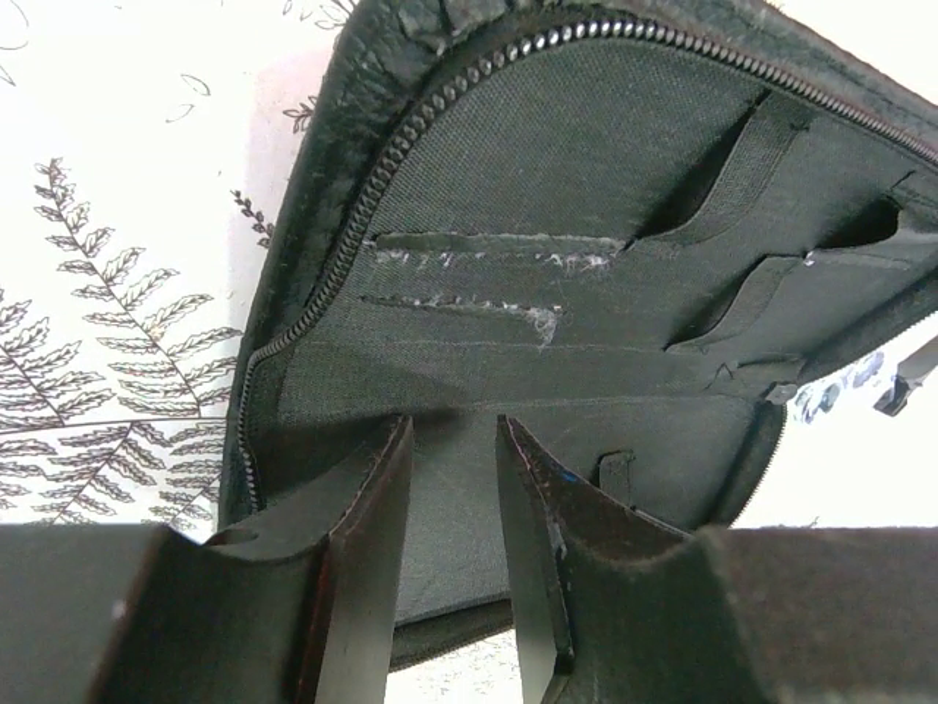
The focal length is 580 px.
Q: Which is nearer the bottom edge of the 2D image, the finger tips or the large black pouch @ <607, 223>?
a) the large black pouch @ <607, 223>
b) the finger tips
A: b) the finger tips
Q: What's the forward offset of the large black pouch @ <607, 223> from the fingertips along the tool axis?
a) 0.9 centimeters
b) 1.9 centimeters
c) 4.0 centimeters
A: b) 1.9 centimeters
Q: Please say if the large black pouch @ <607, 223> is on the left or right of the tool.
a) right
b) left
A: a) right
